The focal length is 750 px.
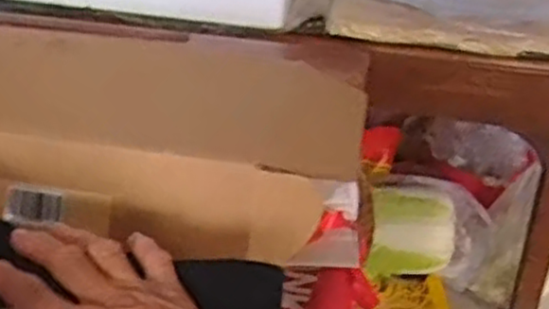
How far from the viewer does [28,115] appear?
831 mm

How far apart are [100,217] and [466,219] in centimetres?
90.1

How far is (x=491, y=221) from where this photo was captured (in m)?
1.366

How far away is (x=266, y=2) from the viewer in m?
1.180

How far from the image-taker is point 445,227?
3.958ft

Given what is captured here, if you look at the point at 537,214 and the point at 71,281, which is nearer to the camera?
the point at 71,281

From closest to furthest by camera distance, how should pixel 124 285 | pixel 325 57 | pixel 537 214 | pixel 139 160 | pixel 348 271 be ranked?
pixel 124 285 < pixel 139 160 < pixel 348 271 < pixel 325 57 < pixel 537 214

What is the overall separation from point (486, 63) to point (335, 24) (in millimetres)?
226

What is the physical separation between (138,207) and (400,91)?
71.7 cm

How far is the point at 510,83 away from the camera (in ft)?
3.711

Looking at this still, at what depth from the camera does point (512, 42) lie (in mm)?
1078

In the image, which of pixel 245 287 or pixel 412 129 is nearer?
pixel 245 287

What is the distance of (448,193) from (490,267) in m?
0.142

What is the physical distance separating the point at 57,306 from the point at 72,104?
0.450 metres

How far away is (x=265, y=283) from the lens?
474 millimetres

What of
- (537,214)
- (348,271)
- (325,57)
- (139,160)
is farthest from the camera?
(537,214)

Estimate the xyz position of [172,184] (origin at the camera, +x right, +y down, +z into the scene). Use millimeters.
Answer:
(-81, 24, 592)

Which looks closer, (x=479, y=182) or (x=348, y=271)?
(x=348, y=271)

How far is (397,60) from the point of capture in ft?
3.808

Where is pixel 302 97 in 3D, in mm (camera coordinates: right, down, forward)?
(29, -59, 783)

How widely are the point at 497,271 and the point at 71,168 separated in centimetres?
92.5

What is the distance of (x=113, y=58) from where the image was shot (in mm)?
802

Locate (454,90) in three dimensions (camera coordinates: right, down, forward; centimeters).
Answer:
(27.8, -10.0, 118.1)
